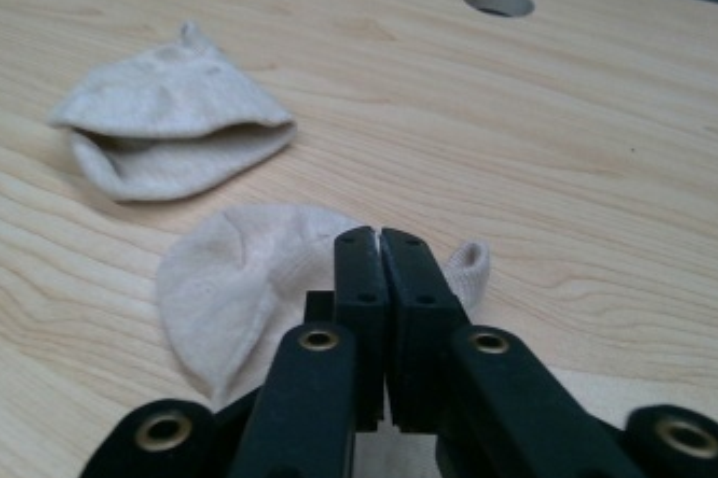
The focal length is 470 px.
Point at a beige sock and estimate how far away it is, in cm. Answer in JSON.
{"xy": [171, 119], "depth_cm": 19.0}
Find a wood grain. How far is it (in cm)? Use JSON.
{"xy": [572, 134], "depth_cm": 23.1}
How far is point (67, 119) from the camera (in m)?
0.18
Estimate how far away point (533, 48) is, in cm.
28.3
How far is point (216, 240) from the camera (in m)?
0.17
